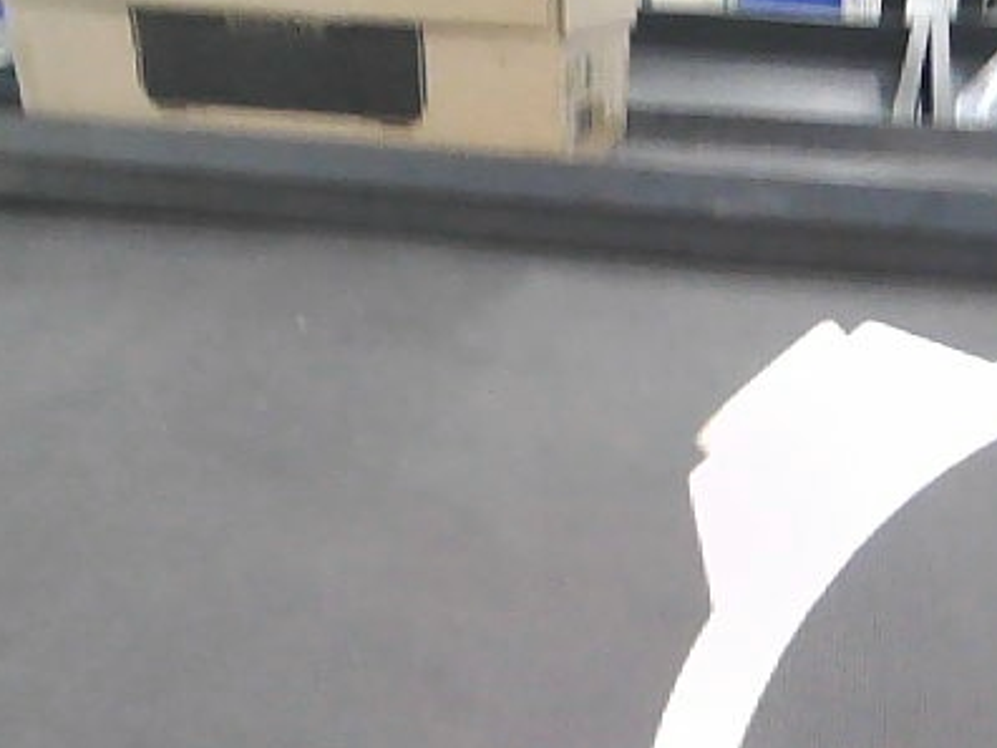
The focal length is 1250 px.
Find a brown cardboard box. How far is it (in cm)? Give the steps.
Position in the image: (313, 54)
Opposite edges: (16, 60), (628, 60)
Apparent size = 628 - 16 = 612 px
Physical size ≈ 50.9 cm
Depth = focal length × physical size / apparent size = 1250 × 50.9 / 612 = 104.0 cm
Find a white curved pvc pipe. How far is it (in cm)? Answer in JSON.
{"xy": [824, 447], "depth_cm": 13.7}
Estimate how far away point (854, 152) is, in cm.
113.4
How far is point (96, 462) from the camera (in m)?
0.757
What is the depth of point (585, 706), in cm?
58.1
